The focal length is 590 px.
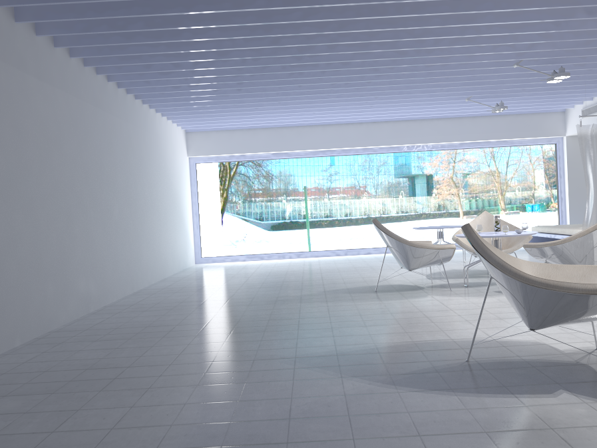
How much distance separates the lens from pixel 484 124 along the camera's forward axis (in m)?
10.8

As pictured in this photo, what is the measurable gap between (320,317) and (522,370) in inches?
81.8

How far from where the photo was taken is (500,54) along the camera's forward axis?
21.8 feet

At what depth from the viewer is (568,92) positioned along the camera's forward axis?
9045 mm

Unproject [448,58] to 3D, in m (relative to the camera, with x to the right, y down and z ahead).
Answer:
(1.70, -1.87, 6.64)

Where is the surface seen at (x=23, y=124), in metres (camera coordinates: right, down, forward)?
(-2.15, -0.77, 4.66)

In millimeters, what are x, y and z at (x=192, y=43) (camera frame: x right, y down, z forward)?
(-1011, -1713, 5644)

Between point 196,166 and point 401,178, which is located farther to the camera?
point 401,178

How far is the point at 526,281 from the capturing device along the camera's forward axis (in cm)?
274

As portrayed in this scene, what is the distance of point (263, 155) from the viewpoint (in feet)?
36.3

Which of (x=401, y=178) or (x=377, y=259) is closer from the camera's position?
(x=377, y=259)

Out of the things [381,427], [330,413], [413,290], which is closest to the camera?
[381,427]

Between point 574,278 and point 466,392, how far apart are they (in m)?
1.14

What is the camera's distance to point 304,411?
2.56 meters

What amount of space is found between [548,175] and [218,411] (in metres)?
11.7

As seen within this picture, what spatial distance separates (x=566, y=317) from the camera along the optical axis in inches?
110

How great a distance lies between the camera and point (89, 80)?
615cm

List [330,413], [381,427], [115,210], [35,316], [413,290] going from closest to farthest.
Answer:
[381,427] → [330,413] → [35,316] → [413,290] → [115,210]

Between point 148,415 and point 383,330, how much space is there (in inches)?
78.1

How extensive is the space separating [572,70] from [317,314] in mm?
4858

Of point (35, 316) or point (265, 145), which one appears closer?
point (35, 316)

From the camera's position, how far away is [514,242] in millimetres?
7016

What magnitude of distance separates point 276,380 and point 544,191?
36.3ft
